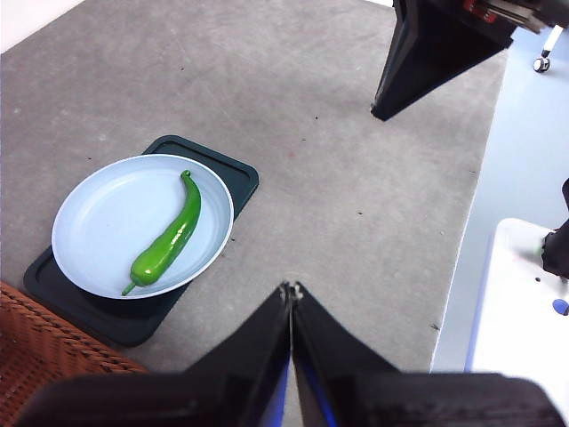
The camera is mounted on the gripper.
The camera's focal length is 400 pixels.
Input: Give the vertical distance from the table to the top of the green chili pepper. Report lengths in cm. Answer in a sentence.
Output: Measured up from the table, the highest point of the green chili pepper is at 2.4 cm.
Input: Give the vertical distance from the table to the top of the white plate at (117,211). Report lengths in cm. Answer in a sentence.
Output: Measured up from the table, the highest point of the white plate at (117,211) is at 2.7 cm.
